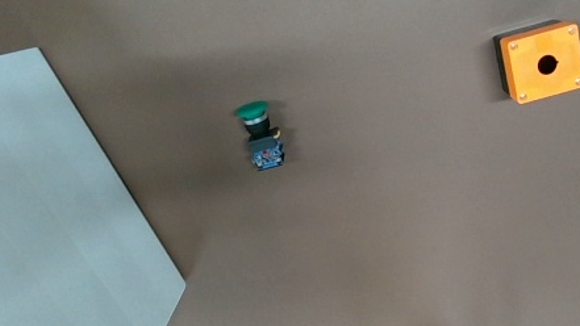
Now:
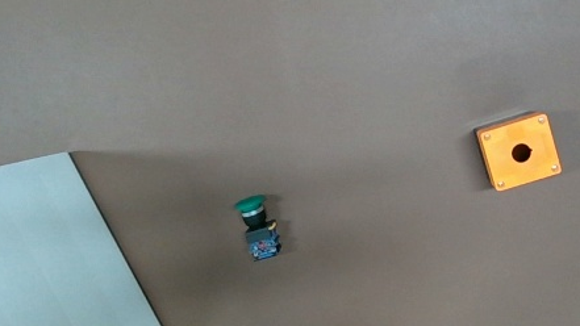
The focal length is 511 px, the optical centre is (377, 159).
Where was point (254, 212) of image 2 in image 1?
[258, 120]
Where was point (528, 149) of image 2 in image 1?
[554, 61]
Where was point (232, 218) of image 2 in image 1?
[232, 124]
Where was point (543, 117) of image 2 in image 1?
[574, 28]
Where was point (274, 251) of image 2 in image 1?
[279, 161]
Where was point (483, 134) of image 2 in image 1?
[510, 44]
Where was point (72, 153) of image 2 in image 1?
[44, 48]
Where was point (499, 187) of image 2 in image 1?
[520, 100]
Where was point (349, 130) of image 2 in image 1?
[361, 33]
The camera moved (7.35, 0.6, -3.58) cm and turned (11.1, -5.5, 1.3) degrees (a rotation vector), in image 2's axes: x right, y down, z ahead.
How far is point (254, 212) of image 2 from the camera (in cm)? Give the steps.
In image 1: (258, 120)
Lens distortion: small
Without the rotation = (258, 120) rotated by (-11.1, 5.5, -1.3) degrees = (309, 221)
Parallax in x = 309 − 254 = 55 px
Pixels from centre = 309 − 377 = -68 px
Depth = (focal length × move right − pixels from centre × move ahead) ÷ parallax = (511 × 7.35 − (-68) × (-3.58)) ÷ 55 = (3755.85 − 243.44) ÷ 55 = 3512.41 ÷ 55 = 63.9 cm
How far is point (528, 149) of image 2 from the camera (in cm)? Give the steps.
In image 1: (554, 61)
Lens distortion: small
Without the rotation = (554, 61) rotated by (-11.1, 5.5, -1.3) degrees = (606, 155)
Parallax in x = 606 − 528 = 78 px
Pixels from centre = 606 − 377 = 229 px
Depth = (focal length × move right − pixels from centre × move ahead) ÷ parallax = (511 × 7.35 − 229 × (-3.58)) ÷ 78 = (3755.85 − (-819.82)) ÷ 78 = 4575.67 ÷ 78 = 58.7 cm
